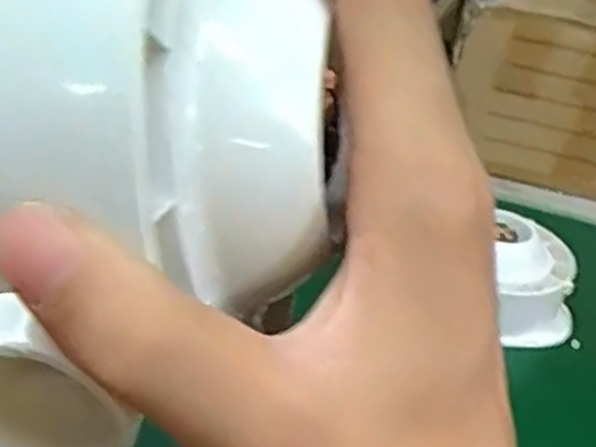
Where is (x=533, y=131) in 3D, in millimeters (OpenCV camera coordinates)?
(228, -85, 806)

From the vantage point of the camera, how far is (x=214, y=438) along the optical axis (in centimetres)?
12.7

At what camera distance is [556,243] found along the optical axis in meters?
0.681

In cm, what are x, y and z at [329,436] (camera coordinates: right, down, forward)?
(0.6, 3.8, 13.6)

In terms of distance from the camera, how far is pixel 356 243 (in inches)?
6.00

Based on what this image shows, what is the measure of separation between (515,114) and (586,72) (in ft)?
0.232

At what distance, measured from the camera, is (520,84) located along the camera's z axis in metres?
0.793

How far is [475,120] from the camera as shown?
2.680 ft

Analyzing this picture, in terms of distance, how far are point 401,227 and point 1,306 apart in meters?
0.074

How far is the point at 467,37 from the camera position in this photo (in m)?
0.792

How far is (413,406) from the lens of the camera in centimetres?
14.8

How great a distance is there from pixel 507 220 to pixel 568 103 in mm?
193

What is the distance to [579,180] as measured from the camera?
812 millimetres

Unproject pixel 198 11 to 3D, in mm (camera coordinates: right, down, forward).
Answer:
(-18, -36, 144)

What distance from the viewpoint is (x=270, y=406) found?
5.13 inches
